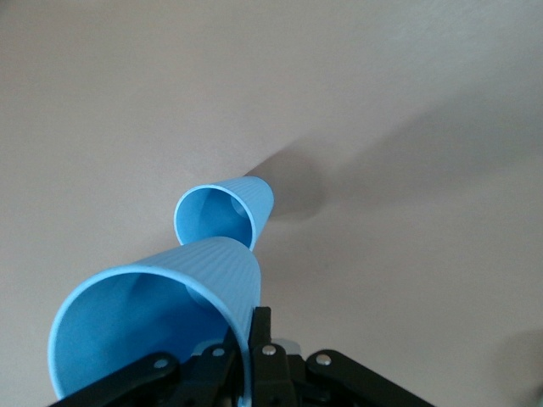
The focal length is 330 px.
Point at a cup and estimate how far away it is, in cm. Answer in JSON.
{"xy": [176, 300], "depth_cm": 20.1}
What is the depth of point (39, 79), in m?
0.44
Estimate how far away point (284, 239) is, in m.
0.41
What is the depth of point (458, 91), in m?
0.31
